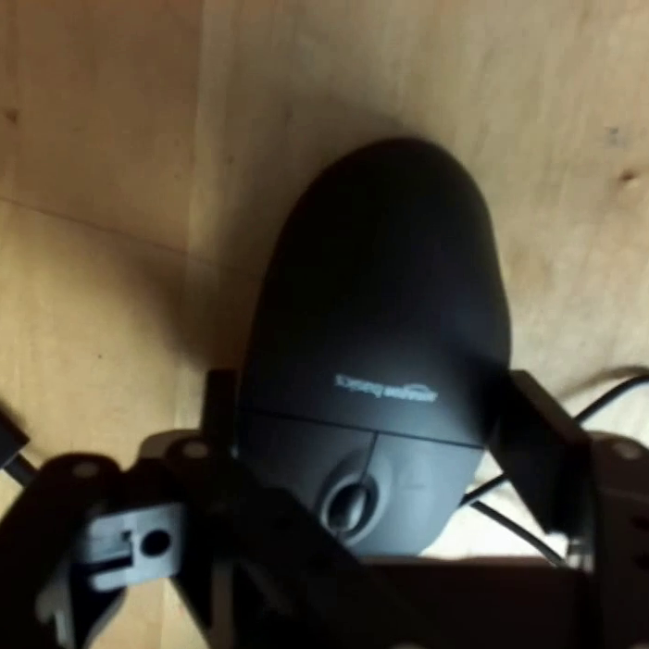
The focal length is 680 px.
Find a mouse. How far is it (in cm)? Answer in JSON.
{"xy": [375, 367], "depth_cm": 14.2}
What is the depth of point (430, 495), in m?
0.154
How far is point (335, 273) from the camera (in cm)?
14.3
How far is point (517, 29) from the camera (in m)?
0.151
